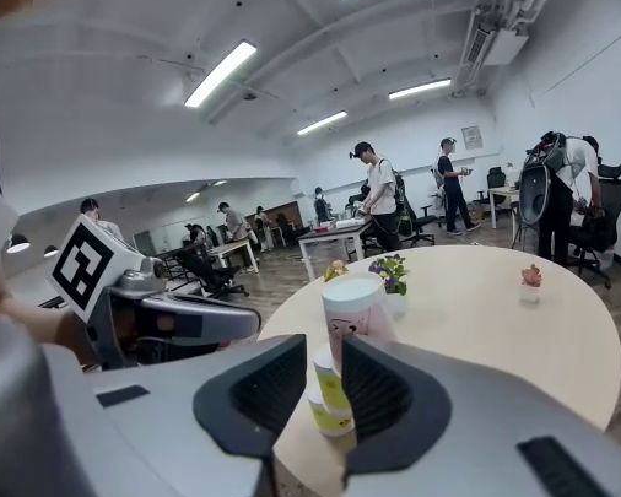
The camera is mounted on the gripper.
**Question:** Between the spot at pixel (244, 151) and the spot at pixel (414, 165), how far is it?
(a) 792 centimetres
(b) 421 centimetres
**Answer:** (b) 421 centimetres

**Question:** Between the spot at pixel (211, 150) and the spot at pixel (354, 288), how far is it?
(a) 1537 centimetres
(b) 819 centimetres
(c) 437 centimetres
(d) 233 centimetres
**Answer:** (c) 437 centimetres

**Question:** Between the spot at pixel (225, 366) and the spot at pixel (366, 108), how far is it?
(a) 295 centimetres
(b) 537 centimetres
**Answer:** (b) 537 centimetres

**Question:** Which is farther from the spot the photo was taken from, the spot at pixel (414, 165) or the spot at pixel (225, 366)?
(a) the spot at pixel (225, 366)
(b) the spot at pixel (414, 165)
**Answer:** (b) the spot at pixel (414, 165)

